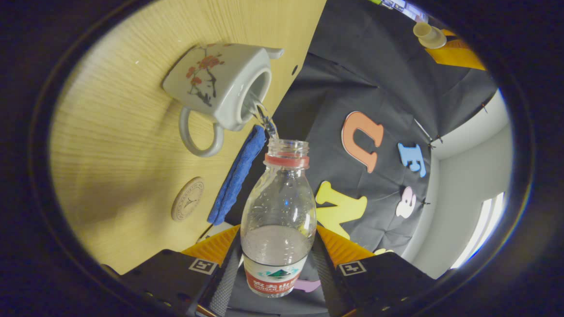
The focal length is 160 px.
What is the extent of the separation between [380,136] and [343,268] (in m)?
0.96

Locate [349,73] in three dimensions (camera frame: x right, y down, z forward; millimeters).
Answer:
(449, -639, 820)

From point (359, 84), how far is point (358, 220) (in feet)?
3.08

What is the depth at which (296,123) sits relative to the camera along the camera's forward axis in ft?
2.35

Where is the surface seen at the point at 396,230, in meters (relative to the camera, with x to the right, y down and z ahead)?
(0.761, 0.541, 0.717)

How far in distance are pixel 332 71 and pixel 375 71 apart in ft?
0.93

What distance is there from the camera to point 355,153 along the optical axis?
2.471ft

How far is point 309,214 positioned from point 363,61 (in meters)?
0.98

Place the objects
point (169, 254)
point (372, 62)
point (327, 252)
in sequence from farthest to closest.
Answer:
point (372, 62) > point (327, 252) > point (169, 254)

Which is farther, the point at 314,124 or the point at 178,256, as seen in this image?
the point at 314,124

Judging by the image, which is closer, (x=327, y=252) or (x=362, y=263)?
(x=362, y=263)

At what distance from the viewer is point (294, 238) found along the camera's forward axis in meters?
0.10

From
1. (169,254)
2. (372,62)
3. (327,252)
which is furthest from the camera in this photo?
(372,62)

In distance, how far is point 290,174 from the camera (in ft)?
0.37

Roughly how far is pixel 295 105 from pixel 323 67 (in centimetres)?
42.2

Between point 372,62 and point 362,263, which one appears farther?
point 372,62

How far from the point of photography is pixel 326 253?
0.288 ft

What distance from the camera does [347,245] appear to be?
93mm

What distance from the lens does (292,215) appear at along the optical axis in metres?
0.10

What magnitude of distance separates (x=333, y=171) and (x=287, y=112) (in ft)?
1.26

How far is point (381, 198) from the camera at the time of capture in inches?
28.74

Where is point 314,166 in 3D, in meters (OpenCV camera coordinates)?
(0.143, 0.038, 0.687)

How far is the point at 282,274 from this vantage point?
0.10 metres
